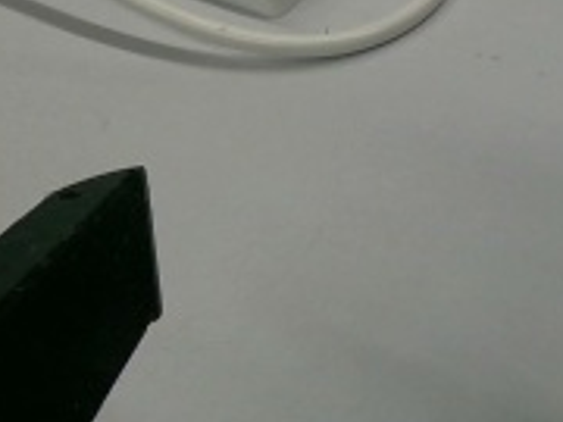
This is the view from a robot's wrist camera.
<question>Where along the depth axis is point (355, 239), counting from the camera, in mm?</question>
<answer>165</answer>
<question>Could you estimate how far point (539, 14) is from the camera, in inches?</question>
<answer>8.2</answer>
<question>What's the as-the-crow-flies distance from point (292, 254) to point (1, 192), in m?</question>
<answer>0.083</answer>
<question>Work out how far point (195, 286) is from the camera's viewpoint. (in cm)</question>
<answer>16.5</answer>
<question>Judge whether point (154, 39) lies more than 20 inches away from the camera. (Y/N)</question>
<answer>N</answer>
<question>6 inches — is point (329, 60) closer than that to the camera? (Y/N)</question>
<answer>N</answer>
